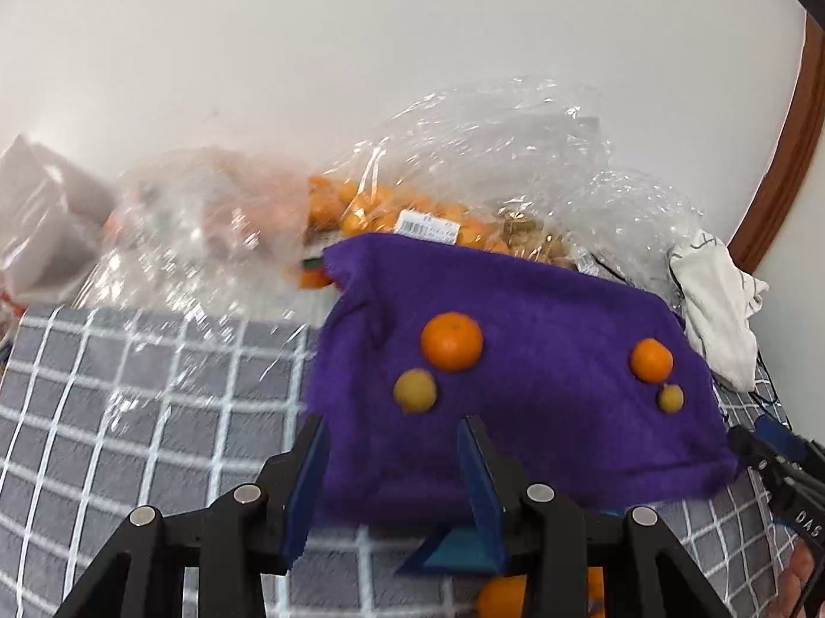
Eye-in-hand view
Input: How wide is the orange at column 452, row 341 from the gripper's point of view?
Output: Just about 4.2 cm.
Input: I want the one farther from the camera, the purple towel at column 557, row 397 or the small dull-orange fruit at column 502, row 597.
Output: That would be the purple towel.
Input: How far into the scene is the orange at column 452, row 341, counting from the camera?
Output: About 23.1 cm from the camera.
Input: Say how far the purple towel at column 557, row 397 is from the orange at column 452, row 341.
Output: Just about 9.6 cm.
